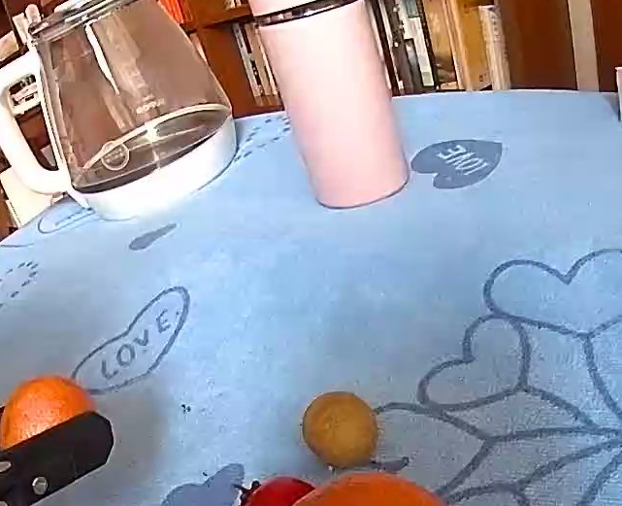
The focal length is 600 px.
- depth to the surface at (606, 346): 21.0cm.
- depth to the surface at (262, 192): 43.2cm.
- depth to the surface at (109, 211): 48.4cm.
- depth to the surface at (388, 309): 27.0cm.
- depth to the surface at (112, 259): 40.8cm.
